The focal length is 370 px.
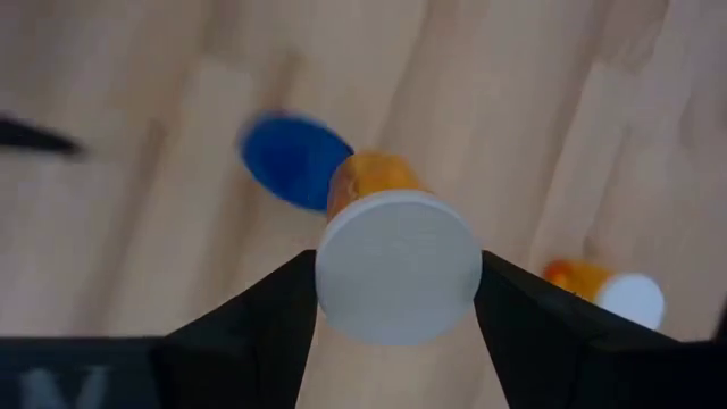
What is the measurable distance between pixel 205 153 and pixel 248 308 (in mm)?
204

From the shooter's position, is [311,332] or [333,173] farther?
[333,173]

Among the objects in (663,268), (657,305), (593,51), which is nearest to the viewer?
(657,305)

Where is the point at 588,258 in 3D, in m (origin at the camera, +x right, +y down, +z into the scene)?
(0.181, 0.041, 0.297)

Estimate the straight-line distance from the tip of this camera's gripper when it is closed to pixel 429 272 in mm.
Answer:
16

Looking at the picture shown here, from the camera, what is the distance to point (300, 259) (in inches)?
3.86

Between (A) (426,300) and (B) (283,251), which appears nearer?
(A) (426,300)

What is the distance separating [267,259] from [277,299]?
0.191 meters

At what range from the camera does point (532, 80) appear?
27.8cm

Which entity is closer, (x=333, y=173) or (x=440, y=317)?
(x=440, y=317)

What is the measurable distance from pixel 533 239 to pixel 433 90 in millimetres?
139

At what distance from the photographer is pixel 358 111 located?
0.260 metres

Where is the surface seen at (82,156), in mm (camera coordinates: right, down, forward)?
(-183, -34, 235)

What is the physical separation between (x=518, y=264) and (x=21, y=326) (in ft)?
1.143

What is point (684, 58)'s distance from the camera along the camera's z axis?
296mm

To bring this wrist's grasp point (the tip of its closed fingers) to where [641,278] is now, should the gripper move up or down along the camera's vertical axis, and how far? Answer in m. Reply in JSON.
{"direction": "down", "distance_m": 0.025}

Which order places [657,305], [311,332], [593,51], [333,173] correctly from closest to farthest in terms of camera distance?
[311,332]
[333,173]
[657,305]
[593,51]

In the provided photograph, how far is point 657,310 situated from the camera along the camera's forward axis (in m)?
0.231

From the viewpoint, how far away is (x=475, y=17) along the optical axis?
0.879 ft

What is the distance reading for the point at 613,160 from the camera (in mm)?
294

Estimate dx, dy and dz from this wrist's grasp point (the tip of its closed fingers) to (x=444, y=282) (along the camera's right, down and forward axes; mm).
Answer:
(11, 0, -13)

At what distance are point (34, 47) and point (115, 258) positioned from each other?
140mm

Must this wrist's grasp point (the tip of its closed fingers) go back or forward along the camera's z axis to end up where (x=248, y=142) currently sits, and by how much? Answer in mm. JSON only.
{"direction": "forward", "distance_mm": 70}

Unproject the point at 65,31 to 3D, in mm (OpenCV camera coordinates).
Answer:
(-189, -111, 229)

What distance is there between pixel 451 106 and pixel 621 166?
0.152m

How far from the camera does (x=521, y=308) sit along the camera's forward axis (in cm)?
7.8

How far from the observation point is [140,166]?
0.241m
